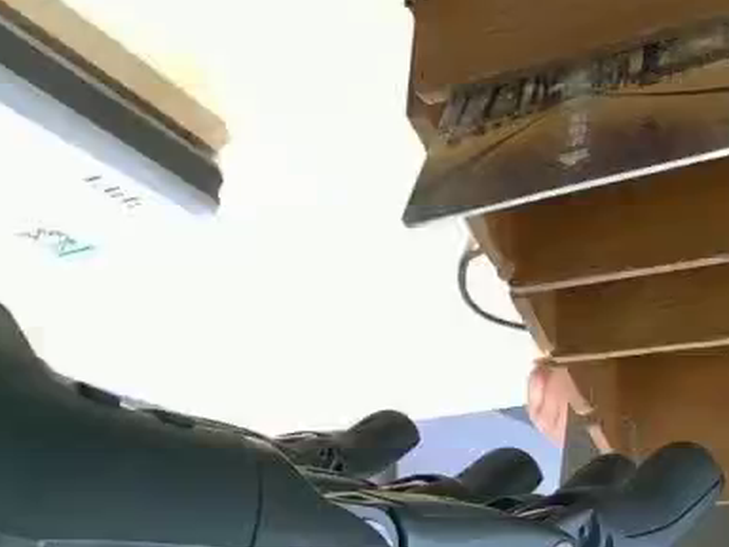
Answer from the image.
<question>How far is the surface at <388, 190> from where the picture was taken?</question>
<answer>363 millimetres</answer>
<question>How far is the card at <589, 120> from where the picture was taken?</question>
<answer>122 millimetres</answer>
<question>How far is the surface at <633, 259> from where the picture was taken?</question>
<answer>170 millimetres</answer>
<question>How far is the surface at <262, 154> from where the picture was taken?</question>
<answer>341 millimetres</answer>
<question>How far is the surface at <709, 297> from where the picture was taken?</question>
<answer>185 millimetres</answer>
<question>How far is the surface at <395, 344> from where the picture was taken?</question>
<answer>550 millimetres</answer>
